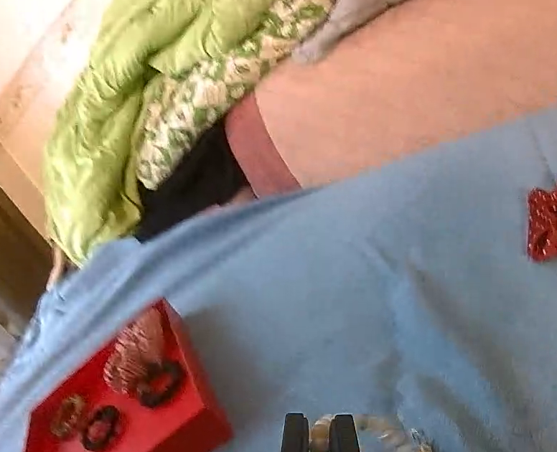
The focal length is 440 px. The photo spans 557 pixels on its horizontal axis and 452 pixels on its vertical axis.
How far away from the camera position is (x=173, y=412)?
35.6cm

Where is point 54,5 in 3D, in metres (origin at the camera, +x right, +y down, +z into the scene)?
(-0.561, -0.583, 0.912)

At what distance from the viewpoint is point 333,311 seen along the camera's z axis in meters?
0.35

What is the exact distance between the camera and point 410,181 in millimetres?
471

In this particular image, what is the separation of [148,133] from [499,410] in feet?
2.39

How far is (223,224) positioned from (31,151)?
91.1 cm

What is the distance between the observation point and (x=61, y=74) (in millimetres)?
1018

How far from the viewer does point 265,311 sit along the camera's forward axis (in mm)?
415

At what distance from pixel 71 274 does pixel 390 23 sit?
80.6 cm

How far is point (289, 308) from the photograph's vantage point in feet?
1.29

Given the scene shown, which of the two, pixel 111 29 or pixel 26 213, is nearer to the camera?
pixel 111 29

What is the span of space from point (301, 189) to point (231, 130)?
0.16 metres

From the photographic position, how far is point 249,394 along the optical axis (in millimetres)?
324

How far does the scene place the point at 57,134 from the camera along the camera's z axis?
33.41 inches

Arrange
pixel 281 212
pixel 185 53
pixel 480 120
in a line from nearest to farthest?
pixel 480 120 → pixel 281 212 → pixel 185 53

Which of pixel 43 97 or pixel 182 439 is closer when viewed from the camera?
pixel 182 439

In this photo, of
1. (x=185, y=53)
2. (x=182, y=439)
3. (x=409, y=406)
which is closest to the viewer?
(x=409, y=406)

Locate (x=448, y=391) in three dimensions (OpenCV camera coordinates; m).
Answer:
(0.097, 0.092, 0.224)

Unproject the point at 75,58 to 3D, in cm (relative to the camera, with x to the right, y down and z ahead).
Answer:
(-51.0, -44.4, 98.1)

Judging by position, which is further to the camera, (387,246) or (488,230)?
(387,246)

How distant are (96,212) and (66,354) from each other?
28.3 cm

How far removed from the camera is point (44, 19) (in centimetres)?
94.1

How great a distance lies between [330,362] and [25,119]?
1229 millimetres
